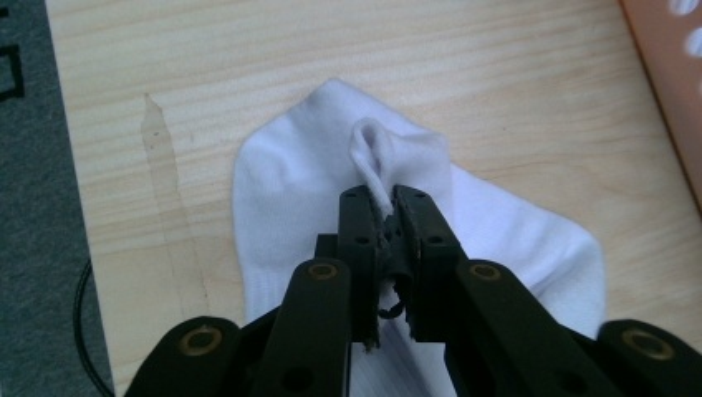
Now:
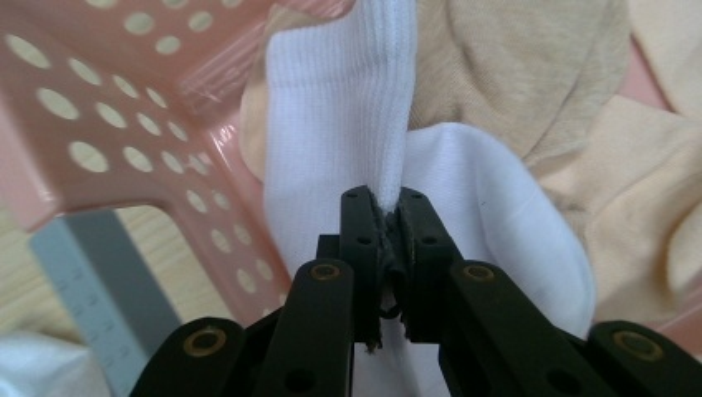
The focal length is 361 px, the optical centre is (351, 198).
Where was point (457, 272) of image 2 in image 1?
on the gripper
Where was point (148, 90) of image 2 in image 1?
out of view
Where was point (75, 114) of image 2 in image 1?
out of view
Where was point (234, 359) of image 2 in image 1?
on the gripper
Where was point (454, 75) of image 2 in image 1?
out of view
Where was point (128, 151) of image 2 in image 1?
out of view
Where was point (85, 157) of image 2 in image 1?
out of view
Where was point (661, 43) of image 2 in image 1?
out of view
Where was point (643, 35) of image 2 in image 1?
out of view
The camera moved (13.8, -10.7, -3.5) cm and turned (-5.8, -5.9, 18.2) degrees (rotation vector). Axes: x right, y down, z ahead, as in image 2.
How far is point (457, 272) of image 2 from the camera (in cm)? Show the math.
Same point in image 1: it moves with the camera, so can't triangulate
Estimated depth ≈ 7.2 cm
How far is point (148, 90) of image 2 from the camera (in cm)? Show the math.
Same point in image 1: out of view, so can't triangulate
Estimated depth ≈ 12.8 cm
